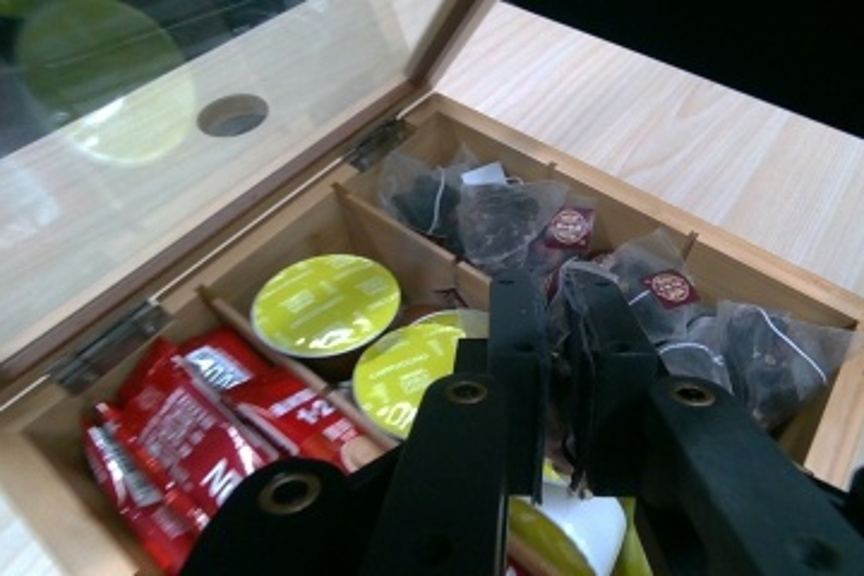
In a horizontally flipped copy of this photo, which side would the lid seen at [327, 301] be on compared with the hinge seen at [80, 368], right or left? Left
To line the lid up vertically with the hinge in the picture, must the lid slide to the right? No
